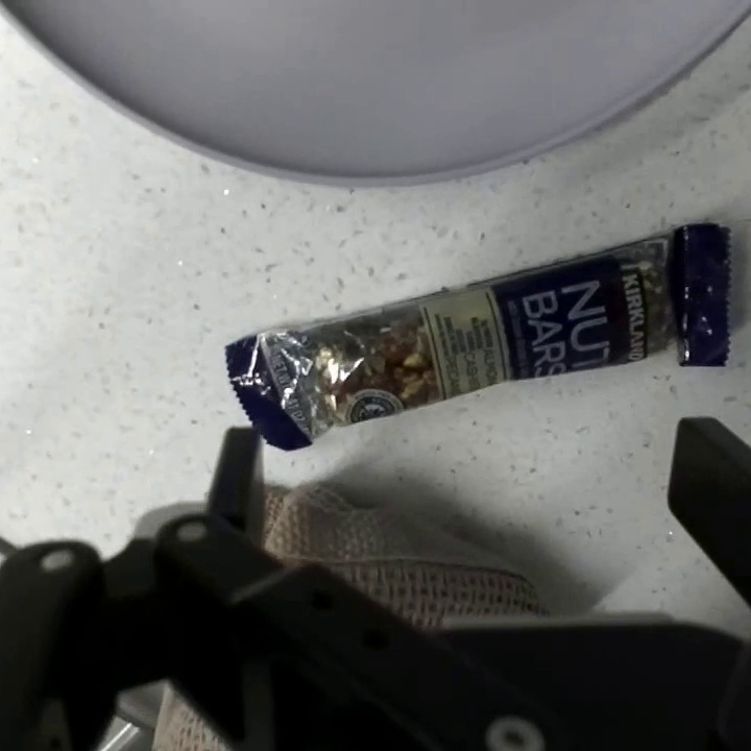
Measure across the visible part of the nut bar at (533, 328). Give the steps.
Real size ≈ 16.2 cm
Endpoints: (234, 387), (728, 290)
Size in pixels = √((728 - 234)² + (387 - 290)²) = 503 px
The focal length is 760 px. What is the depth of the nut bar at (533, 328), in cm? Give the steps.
Distance = focal length × real size / size in pixels = 760 × 16.2 / 503 = 24.5 cm
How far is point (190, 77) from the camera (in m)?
0.218
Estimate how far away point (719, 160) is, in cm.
23.9
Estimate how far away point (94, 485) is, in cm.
28.0
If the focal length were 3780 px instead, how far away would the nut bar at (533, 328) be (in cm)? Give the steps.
Distance = focal length × real size / size in pixels = 3780 × 16.2 / 503 = 121.7 cm
